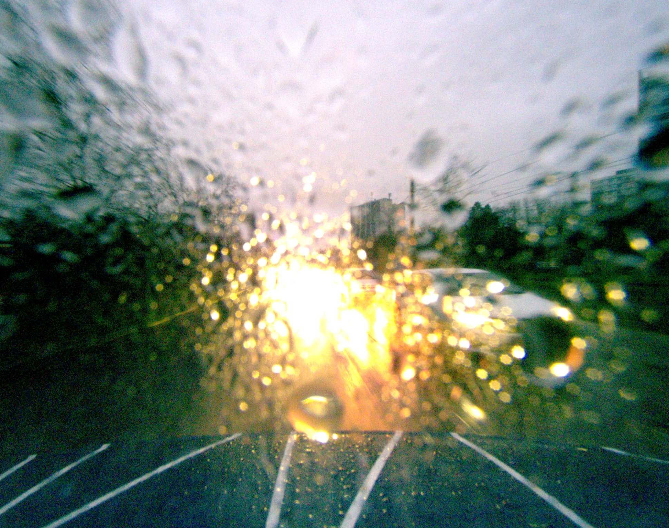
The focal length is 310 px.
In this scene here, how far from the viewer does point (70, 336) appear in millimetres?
7196

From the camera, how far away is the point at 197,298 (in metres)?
17.2

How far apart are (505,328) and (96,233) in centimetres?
2235

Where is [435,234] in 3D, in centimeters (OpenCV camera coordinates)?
(1477, -441, 4996)

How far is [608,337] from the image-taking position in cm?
787

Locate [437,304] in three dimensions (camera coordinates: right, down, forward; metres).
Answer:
(1.95, 0.80, 6.40)

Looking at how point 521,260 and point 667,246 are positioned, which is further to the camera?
point 521,260

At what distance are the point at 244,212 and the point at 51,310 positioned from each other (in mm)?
21148

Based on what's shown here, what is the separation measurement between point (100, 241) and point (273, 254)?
54001 millimetres

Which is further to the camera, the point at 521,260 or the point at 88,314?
the point at 521,260

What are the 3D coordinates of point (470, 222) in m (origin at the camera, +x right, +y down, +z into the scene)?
(16.03, -4.91, 40.74)

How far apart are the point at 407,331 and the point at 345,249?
52.2 meters

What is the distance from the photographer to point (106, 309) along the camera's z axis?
11.2 meters

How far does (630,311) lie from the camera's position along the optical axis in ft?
36.5

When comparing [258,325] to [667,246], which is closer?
[258,325]

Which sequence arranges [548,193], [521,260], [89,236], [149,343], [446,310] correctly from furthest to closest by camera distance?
[548,193], [521,260], [89,236], [149,343], [446,310]

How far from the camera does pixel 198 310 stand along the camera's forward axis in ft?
43.4

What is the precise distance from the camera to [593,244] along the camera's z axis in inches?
1833

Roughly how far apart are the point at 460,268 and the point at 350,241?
29.3 m

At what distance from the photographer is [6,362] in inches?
191

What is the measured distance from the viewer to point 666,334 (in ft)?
24.4

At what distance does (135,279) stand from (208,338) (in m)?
12.9

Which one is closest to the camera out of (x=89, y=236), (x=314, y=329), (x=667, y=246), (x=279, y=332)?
(x=279, y=332)
